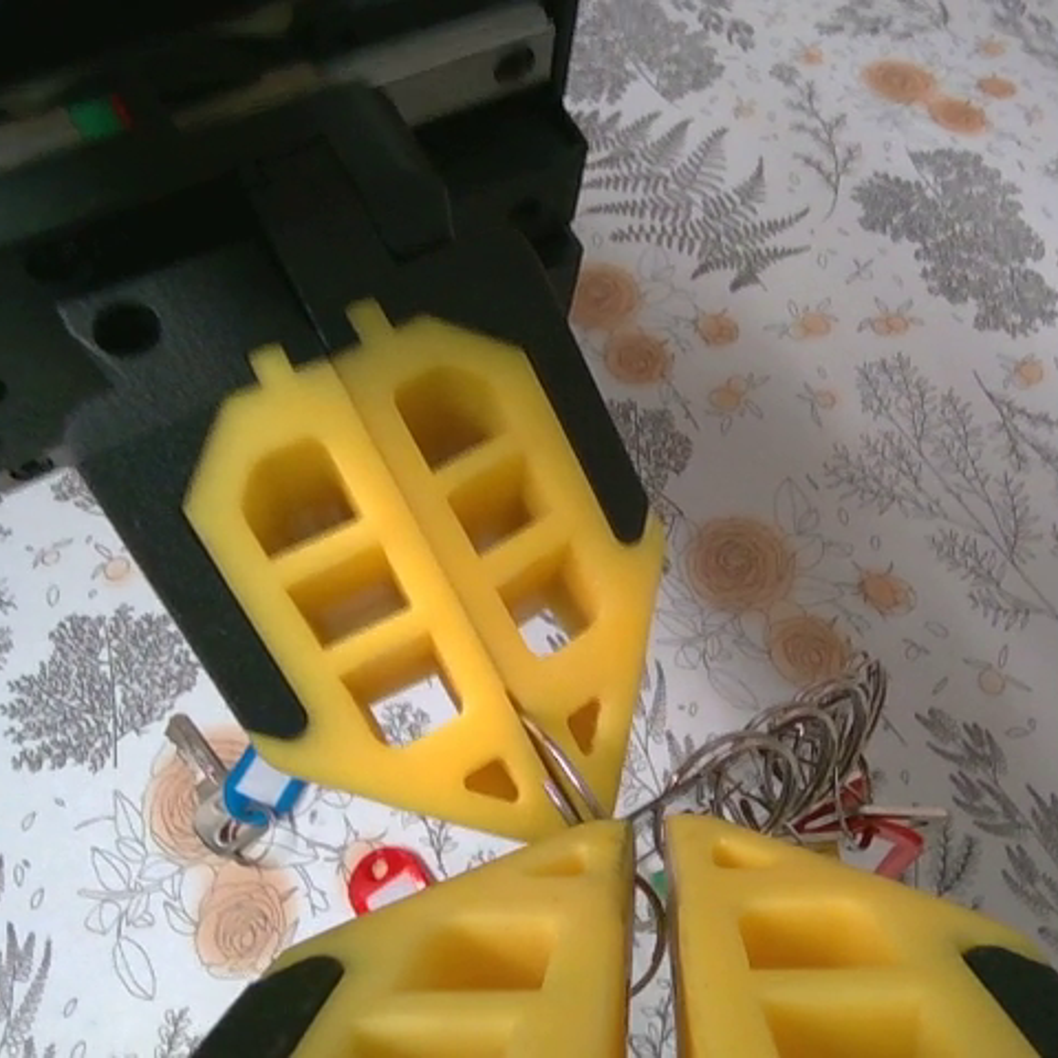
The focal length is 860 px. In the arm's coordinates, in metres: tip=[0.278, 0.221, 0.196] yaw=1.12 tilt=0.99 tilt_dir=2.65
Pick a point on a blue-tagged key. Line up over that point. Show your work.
Blue-tagged key: at (258, 794)
Spot straight below the gripper: (614, 980)
Error right in the picture ~ -0.113 m
Error up in the picture ~ 0.054 m
Picture right, in the arm's axes = (cos(yaw), sin(yaw)) = (cos(1.12), sin(1.12)) = (0.436, 0.900)
Picture up, in the arm's axes = (-sin(yaw), cos(yaw)) = (-0.900, 0.436)
Move = error right * picture right + error up * picture up = -0.113 * (0.436, 0.900) + 0.054 * (-0.900, 0.436) = (-0.098, -0.078) m
New position = tip + move = (0.278, 0.221) + (-0.098, -0.078) = (0.180, 0.143) m
Length of the move = sqrt((-0.098)**2 + (-0.078)**2) = 0.125 m
Lined up to begin with (within 0.02 m)? 0.125 >= 0.02, so no
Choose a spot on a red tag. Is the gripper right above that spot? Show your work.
Red tag: at (384, 876)
Spot straight below the gripper: (614, 980)
Error right in the picture ~ -0.071 m
Error up in the picture ~ 0.030 m
Picture right, in the arm's axes = (cos(yaw), sin(yaw)) = (cos(1.12), sin(1.12)) = (0.436, 0.900)
Picture up, in the arm's axes = (-sin(yaw), cos(yaw)) = (-0.900, 0.436)
Move = error right * picture right + error up * picture up = -0.071 * (0.436, 0.900) + 0.030 * (-0.900, 0.436) = (-0.058, -0.051) m
New position = tip + move = (0.278, 0.221) + (-0.058, -0.051) = (0.220, 0.170) m
Length of the move = sqrt((-0.058)**2 + (-0.051)**2) = 0.077 m
Lined up (within 0.02 m)? 0.077 >= 0.02, so no
